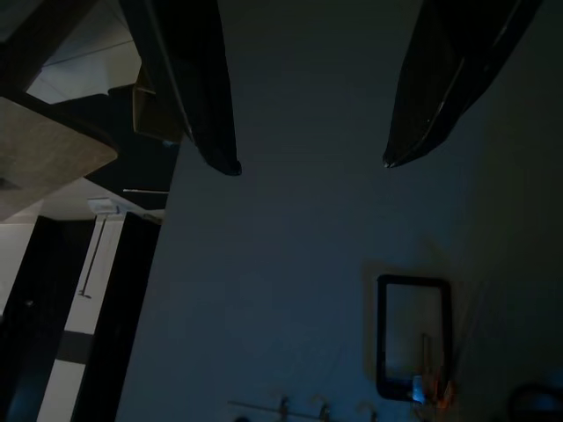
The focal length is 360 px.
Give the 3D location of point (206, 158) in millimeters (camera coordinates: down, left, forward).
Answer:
(-13, 20, 95)

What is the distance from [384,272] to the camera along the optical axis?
0.419m

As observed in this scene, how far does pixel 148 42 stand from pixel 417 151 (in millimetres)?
68

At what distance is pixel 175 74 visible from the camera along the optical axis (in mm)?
69

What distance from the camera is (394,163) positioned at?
10.5 centimetres

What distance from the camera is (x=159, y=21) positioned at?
0.063m

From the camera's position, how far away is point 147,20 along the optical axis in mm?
63

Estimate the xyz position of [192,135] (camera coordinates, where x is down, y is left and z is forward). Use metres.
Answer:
(-0.017, 0.021, 0.084)

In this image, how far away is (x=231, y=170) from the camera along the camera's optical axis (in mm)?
106

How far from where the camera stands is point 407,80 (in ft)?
0.308

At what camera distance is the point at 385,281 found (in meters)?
0.414

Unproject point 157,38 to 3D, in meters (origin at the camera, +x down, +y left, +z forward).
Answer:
(-0.031, 0.023, 0.065)

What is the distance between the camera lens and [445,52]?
7.2cm
